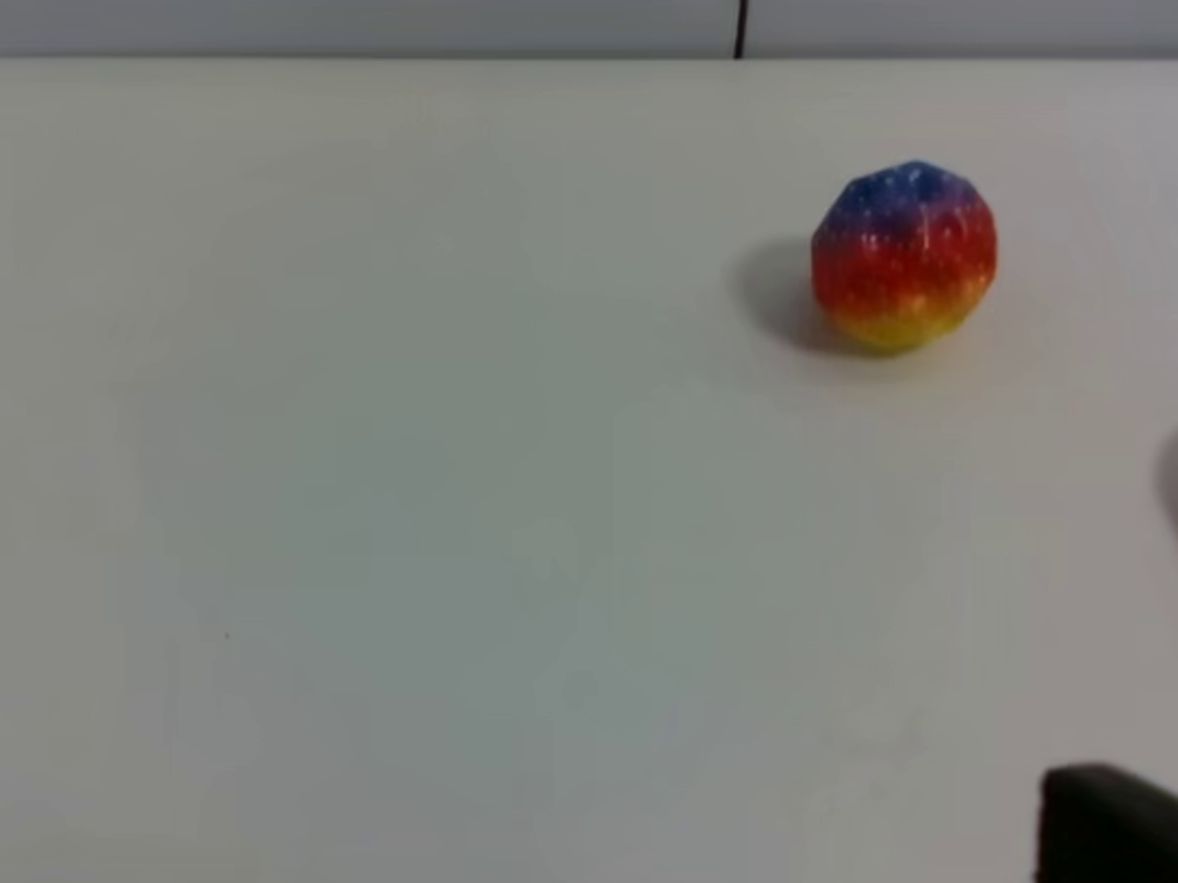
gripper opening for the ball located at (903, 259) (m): 0.07
